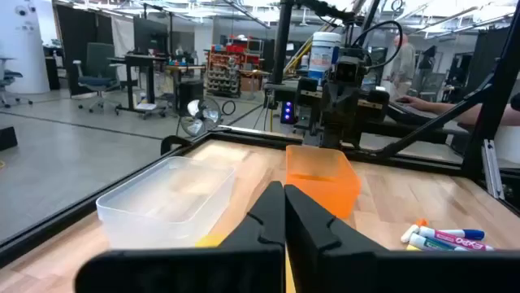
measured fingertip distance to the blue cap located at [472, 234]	413mm
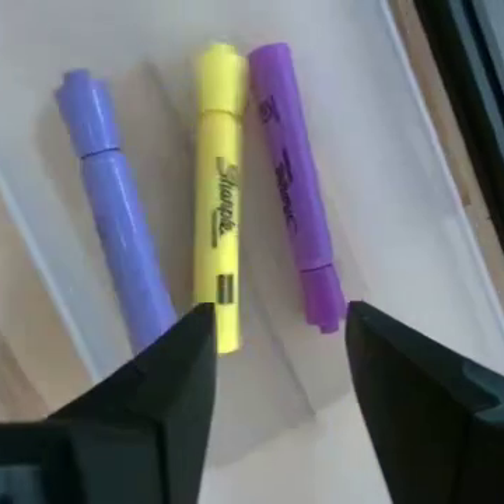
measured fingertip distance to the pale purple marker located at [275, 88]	116mm
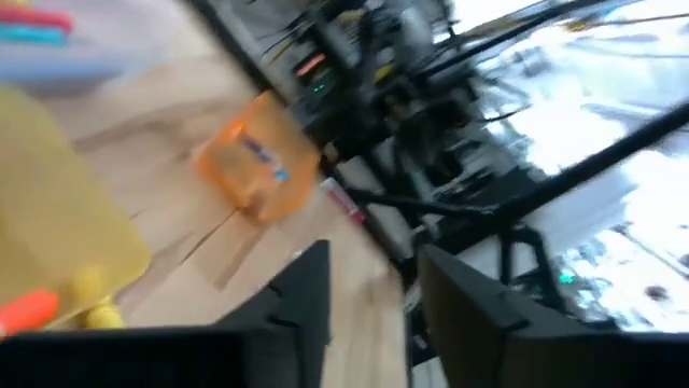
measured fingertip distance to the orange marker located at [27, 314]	197mm
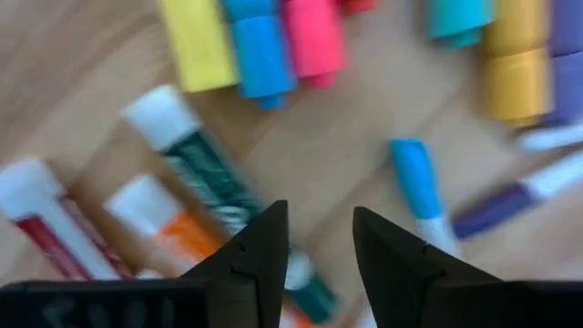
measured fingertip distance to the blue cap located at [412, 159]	46mm
